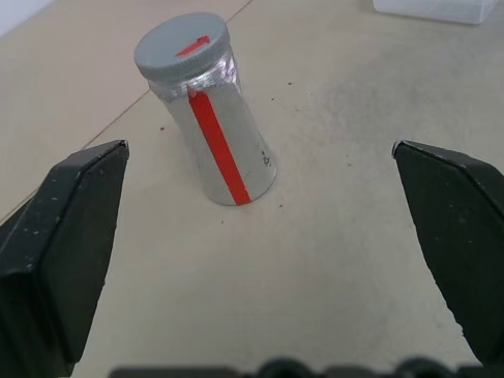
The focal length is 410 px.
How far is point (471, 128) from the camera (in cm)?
24.6
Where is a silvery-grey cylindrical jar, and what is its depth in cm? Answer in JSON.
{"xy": [185, 59], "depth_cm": 19.5}
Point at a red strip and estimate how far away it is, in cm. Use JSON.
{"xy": [199, 100], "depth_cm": 21.0}
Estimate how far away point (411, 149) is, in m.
0.095
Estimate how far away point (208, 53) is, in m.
0.197
